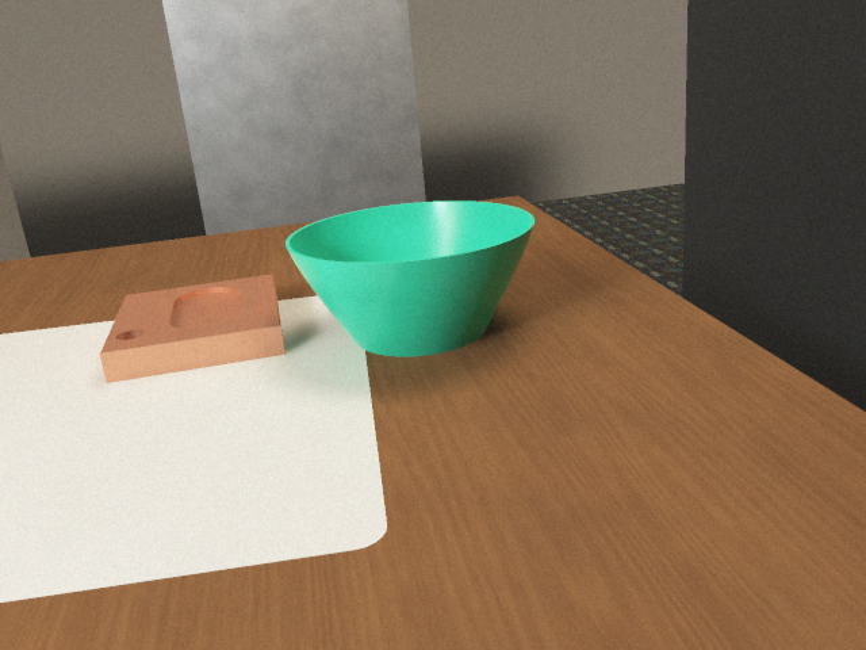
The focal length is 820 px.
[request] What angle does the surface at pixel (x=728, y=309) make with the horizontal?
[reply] around 90 degrees
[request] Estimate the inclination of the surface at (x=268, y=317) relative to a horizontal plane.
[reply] around 0 degrees
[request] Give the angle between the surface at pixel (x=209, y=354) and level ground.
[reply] around 90 degrees
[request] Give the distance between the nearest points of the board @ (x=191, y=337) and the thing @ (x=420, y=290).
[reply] around 3 cm
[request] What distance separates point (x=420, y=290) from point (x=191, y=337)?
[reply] around 15 cm
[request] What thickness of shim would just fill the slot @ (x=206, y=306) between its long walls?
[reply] around 4 cm
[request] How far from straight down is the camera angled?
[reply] around 70 degrees
